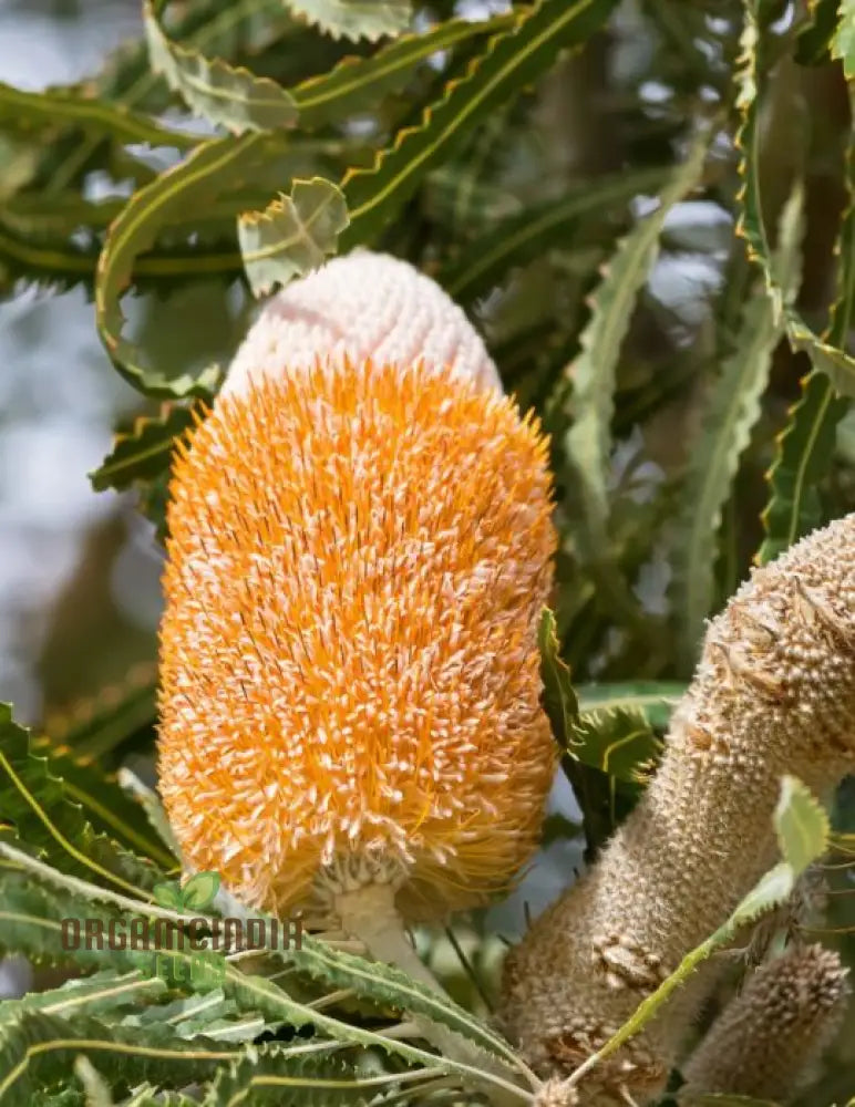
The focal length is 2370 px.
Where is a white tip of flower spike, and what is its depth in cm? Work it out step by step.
Location: (360, 323)
Edges: (249, 330), (469, 321)
Span in the image = sqrt((469 - 249)^2 + (330 - 321)^2) = 220 px
Actual span: about 4.4 cm
Distance = focal length * actual span / span in the image = 2370 * 4.4 / 220 = 47.4 cm
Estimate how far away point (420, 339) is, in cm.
47.1
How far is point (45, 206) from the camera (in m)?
0.60
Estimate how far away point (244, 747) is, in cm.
42.8
